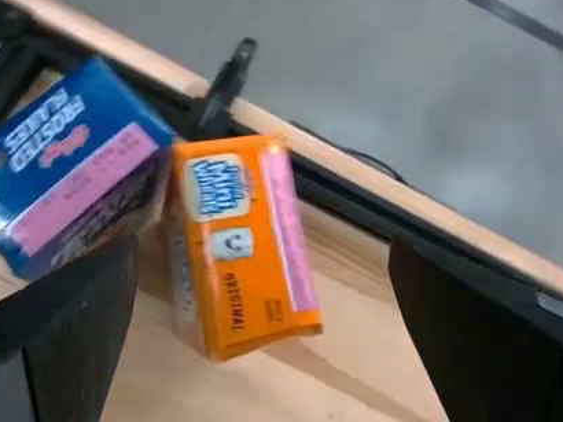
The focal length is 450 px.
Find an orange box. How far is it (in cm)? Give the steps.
Position in the image: (243, 297)
Edges: (225, 139), (251, 349)
Span in the image = sqrt((251 - 225)^2 + (349 - 139)^2) = 212 px
True span: about 7.0 cm
Distance = focal length * true span / span in the image = 450 * 7.0 / 212 = 14.9 cm
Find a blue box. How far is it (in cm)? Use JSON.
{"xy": [56, 182], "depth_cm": 14.3}
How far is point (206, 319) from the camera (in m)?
0.142
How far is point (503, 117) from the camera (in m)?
1.474
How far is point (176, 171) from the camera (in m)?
0.155
